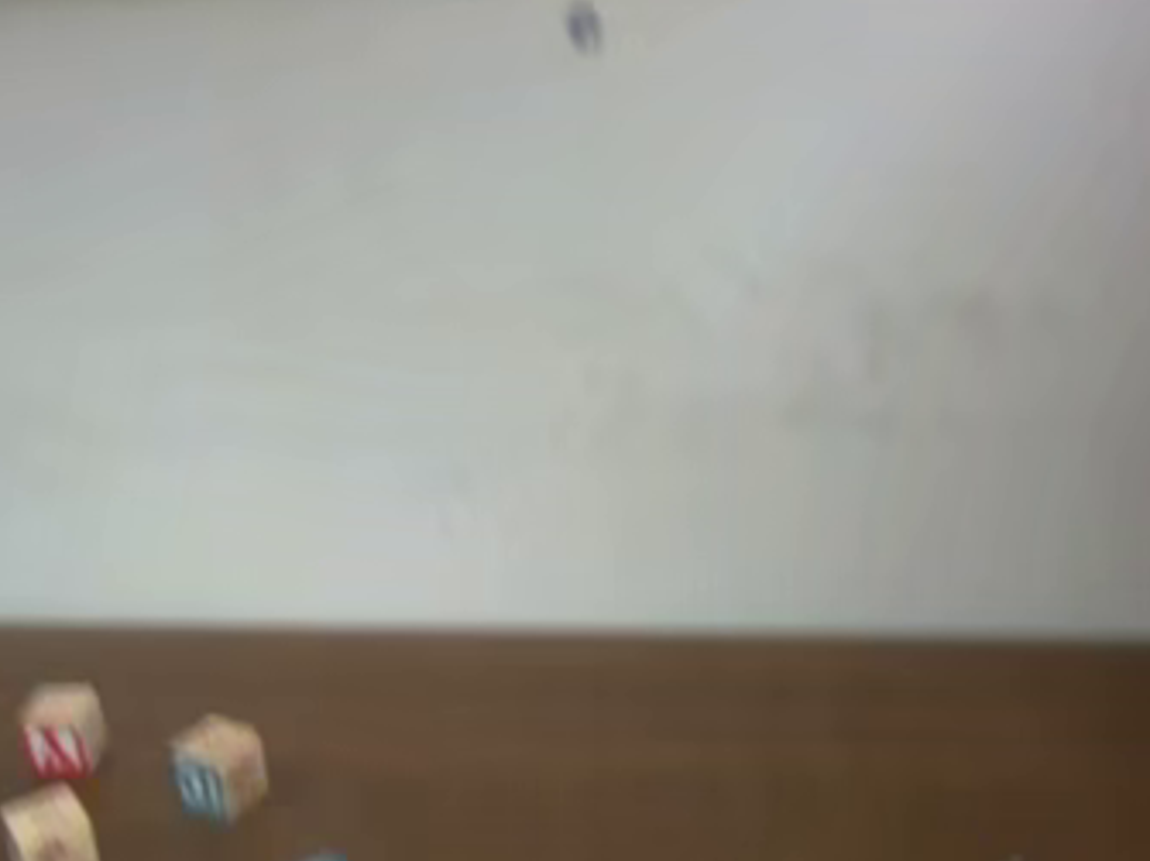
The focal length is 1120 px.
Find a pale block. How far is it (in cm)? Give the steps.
Pixel: (42, 821)
Edge pixels: (10, 858), (91, 830)
Size in the image = sqrt((91 - 10)**2 + (858 - 830)**2) = 86 px
Real size ~ 3.4 cm
Distance from the camera = focal length * real size / size in the image = 1120 * 3.4 / 86 = 44.3 cm
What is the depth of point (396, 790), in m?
0.531
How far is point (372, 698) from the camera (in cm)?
61.0
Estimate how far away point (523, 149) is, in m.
0.577
